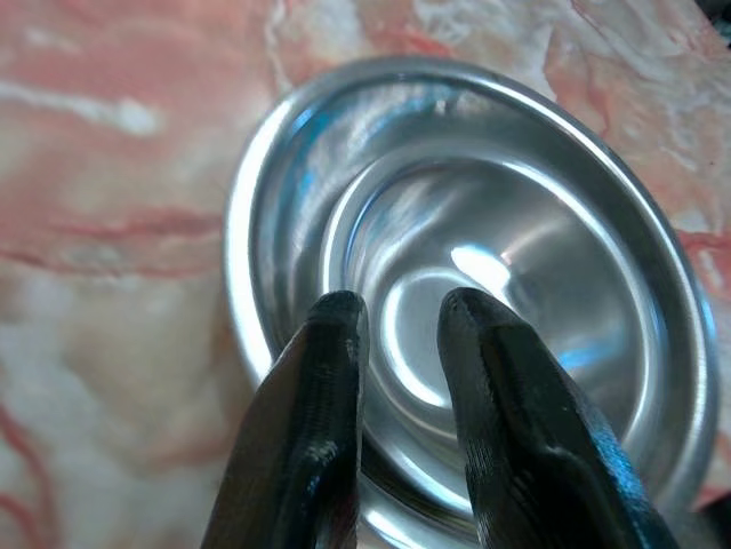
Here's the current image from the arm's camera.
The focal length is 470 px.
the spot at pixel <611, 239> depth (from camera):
0.182 m
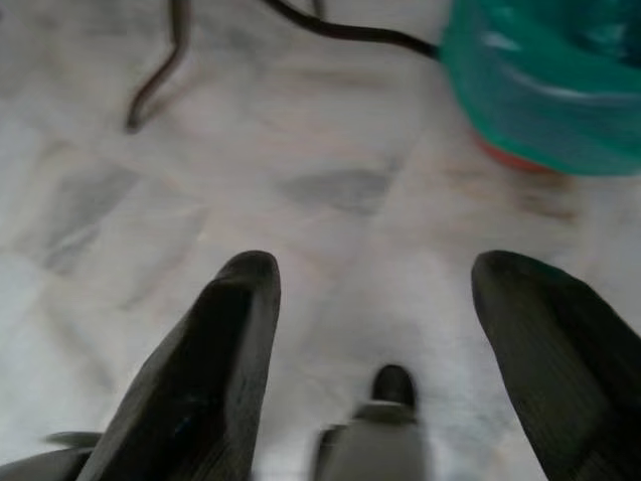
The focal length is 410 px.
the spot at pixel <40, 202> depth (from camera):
0.852 m
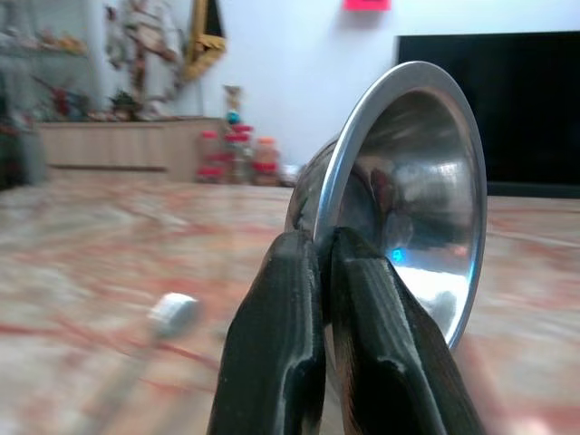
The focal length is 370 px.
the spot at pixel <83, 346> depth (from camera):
0.325 m
